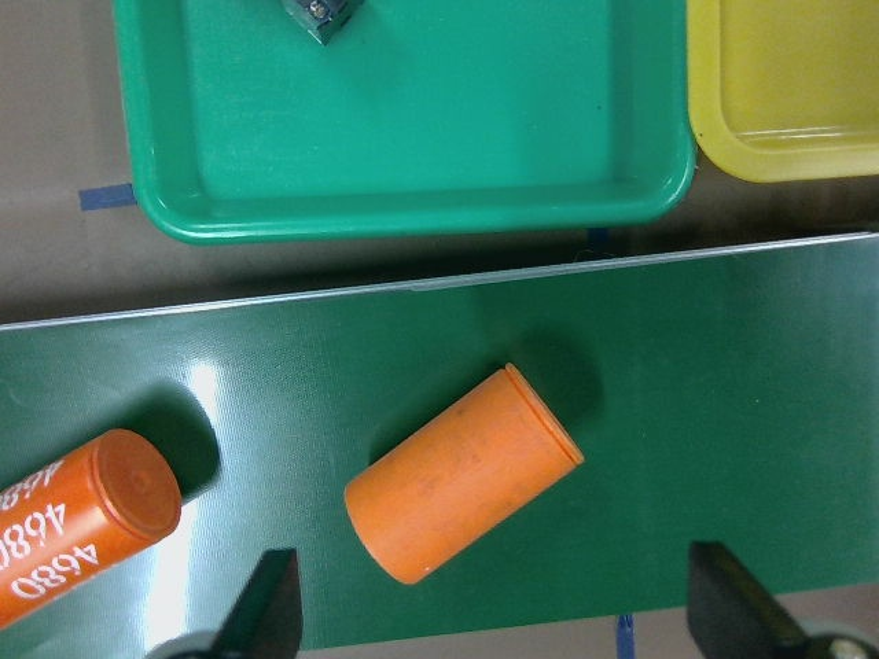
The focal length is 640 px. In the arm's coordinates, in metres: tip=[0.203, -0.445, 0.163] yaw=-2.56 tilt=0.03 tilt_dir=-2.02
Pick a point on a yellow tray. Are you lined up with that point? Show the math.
Yellow tray: pixel (783, 69)
Spot straight below the gripper: (470, 469)
Error right in the image ≈ 0.158 m
Error up in the image ≈ 0.165 m
Image right, in the arm's axes = (cos(yaw), sin(yaw)) = (cos(-2.56), sin(-2.56)) = (-0.836, -0.549)
Image up, in the arm's axes = (-sin(yaw), cos(yaw)) = (0.549, -0.836)
Move = error right · image right + error up · image up = 0.158 · (-0.836, -0.549) + 0.165 · (0.549, -0.836) = (-0.042, -0.225) m
Goal = tip + move = (0.203, -0.445) + (-0.042, -0.225) = (0.161, -0.670) m
Length of the move = √((-0.042)² + (-0.225)²) = 0.229 m
Lined up (within 0.02 m)? 0.229 ≥ 0.02, so no
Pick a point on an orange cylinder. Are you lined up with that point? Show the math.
Orange cylinder: pixel (496, 449)
Spot straight below the gripper: (470, 469)
Error right in the image ≈ 0.009 m
Error up in the image ≈ 0.008 m
Image right, in the arm's axes = (cos(yaw), sin(yaw)) = (cos(-2.56), sin(-2.56)) = (-0.836, -0.549)
Image up, in the arm's axes = (-sin(yaw), cos(yaw)) = (0.549, -0.836)
Move = error right · image right + error up · image up = 0.009 · (-0.836, -0.549) + 0.008 · (0.549, -0.836) = (-0.003, -0.012) m
Goal = tip + move = (0.203, -0.445) + (-0.003, -0.012) = (0.200, -0.457) m
Length of the move = √((-0.003)² + (-0.012)²) = 0.012 m
Lined up (within 0.02 m)? 0.012 < 0.02, so yes
